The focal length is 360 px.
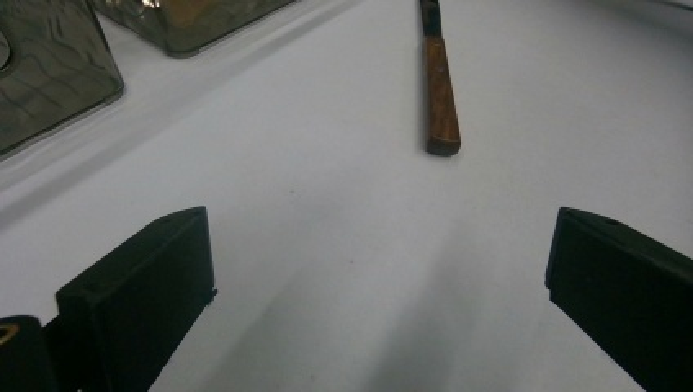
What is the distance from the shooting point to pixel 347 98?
19.0 cm

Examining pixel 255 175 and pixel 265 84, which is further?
pixel 265 84

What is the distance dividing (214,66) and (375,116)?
0.301 ft

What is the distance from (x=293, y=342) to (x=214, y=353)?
24 millimetres

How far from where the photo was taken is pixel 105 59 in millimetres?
154

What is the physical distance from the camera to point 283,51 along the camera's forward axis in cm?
20.9

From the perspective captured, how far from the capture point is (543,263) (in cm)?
14.3

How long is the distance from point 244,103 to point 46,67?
7.7 centimetres

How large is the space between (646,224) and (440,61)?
0.132 metres

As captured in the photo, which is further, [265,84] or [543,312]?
[265,84]

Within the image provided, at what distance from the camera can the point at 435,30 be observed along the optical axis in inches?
9.28

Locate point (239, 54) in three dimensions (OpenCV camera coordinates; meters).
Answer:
(-0.060, -0.080, 0.201)

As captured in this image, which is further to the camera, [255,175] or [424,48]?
[424,48]

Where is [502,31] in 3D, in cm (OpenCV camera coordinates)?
(11.8, -12.2, 26.2)

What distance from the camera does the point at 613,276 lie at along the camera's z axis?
0.068m

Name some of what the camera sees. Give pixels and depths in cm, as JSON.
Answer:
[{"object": "knife", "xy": [442, 90], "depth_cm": 18.8}]

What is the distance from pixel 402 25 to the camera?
247mm

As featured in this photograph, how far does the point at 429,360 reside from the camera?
0.376 feet
